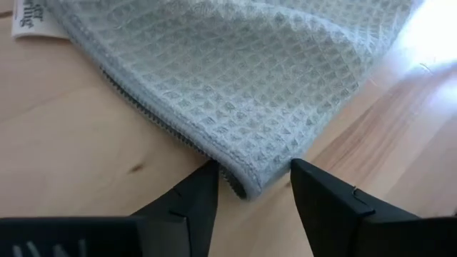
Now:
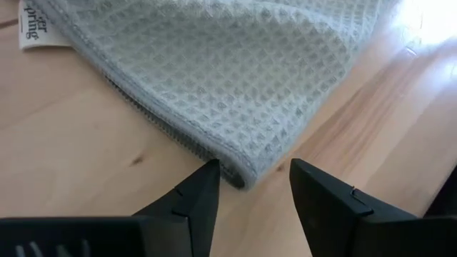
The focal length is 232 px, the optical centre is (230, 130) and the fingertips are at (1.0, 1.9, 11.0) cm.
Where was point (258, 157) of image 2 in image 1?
[265, 170]
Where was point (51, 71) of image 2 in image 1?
[46, 63]
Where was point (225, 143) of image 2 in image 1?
[230, 152]
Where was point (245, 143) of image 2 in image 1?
[252, 154]
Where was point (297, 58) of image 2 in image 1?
[309, 67]
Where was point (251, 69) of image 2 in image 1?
[261, 75]
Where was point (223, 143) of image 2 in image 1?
[229, 151]
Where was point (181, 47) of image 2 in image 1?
[188, 47]
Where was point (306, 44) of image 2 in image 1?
[320, 54]
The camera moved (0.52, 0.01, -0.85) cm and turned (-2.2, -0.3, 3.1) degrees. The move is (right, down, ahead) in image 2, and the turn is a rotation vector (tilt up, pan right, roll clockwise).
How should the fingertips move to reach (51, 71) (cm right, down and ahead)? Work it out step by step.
Match in image 1: (46, 63)
Lens distortion: small
Without the rotation = (46, 63) rotated by (2.2, 0.3, -3.1) degrees = (42, 64)
Parallax in x = 42 - 51 = -9 px, too small to triangulate
Depth ≈ 10.9 cm
Right of the camera = (x - centre x) · depth / focal length = (51 - 230) · 10.9 / 232 = -8.4 cm
Down from the camera = (y - centre y) · depth / focal length = (71 - 130) · 10.9 / 232 = -2.8 cm
From the fingertips = (right, down, depth) - fingertips = (-8.4, -2.8, 10.9) - (1.0, 1.9, 11.0) = (-9.4, -4.7, -0.1) cm
Between the fingers? no
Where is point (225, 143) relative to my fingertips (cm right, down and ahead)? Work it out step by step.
Match in image 1: (230, 152)
Lens distortion: small
Without the rotation = (230, 152) rotated by (2.2, 0.3, -3.1) degrees = (232, 143)
Parallax in x = 232 - 225 = 7 px, too small to triangulate
Depth ≈ 11.1 cm
Right of the camera = (x - centre x) · depth / focal length = (225 - 230) · 11.1 / 232 = -0.2 cm
Down from the camera = (y - centre y) · depth / focal length = (143 - 130) · 11.1 / 232 = 0.6 cm
From the fingertips = (right, down, depth) - fingertips = (-0.2, 0.6, 11.1) - (1.0, 1.9, 11.0) = (-1.2, -1.3, 0.1) cm
Between the fingers? maybe
